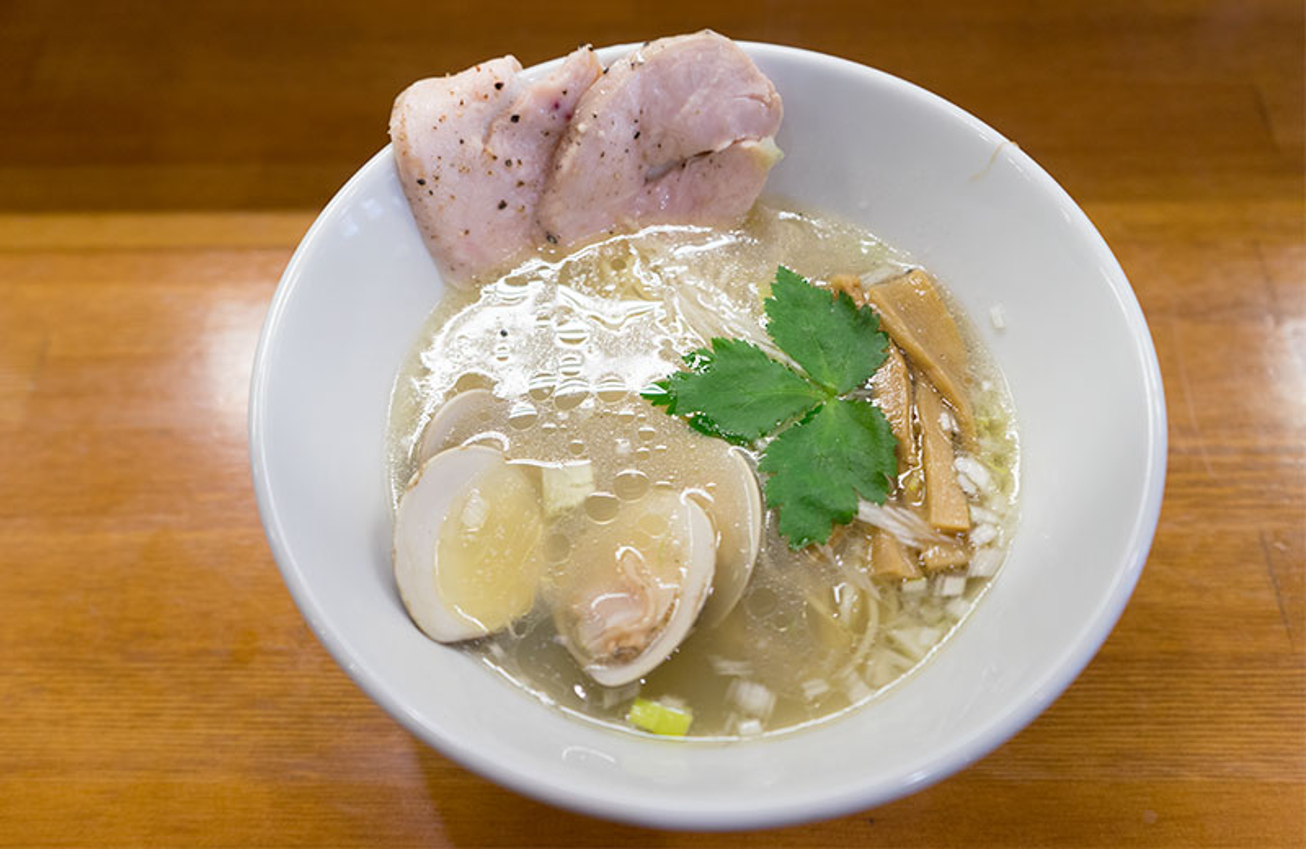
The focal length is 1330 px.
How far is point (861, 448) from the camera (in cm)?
32.6
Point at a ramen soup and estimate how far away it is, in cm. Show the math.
Pixel: (683, 506)
Edges: (394, 467), (1011, 506)
Apparent span = √((1011 - 394)² + (506 - 467)²) = 618 px
Real span ≈ 15.3 cm
Distance = focal length · real span / apparent span = 1330 · 15.3 / 618 = 32.9 cm
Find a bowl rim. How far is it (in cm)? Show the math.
Pixel: (804, 805)
Edges: (275, 557), (1163, 492)
Apparent span = √((1163 - 275)² + (557 - 492)²) = 890 px
Real span ≈ 18.3 cm
Distance = focal length · real span / apparent span = 1330 · 18.3 / 890 = 27.3 cm
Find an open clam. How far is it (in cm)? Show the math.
Pixel: (467, 544)
Edges: (461, 639), (475, 446)
Apparent span = √((475 - 461)² + (639 - 446)²) = 194 px
Real span ≈ 4.6 cm
Distance = focal length · real span / apparent span = 1330 · 4.6 / 194 = 31.5 cm
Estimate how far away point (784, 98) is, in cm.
36.0
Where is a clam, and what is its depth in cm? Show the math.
Pixel: (635, 586)
Edges: (585, 670), (688, 498)
Apparent span = √((688 - 585)² + (670 - 498)²) = 200 px
Real span ≈ 4.7 cm
Distance = focal length · real span / apparent span = 1330 · 4.7 / 200 = 31.3 cm
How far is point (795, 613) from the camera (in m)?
0.324
